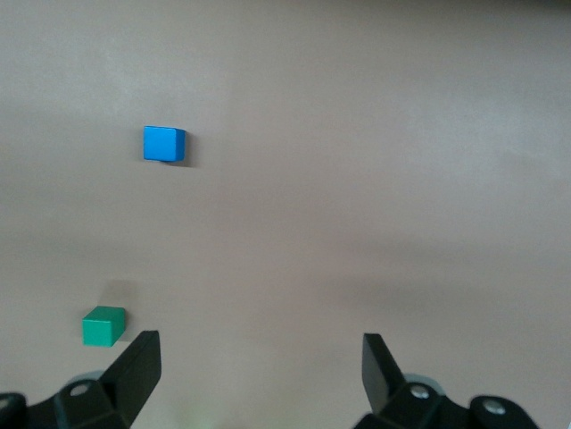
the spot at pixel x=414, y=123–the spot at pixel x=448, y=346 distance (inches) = 16.1
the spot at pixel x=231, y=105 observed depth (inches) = 21.6
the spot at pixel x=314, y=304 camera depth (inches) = 24.2
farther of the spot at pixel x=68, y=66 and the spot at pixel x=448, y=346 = spot at pixel x=448, y=346
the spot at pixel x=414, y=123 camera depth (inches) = 22.0
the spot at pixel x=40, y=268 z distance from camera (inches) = 23.3
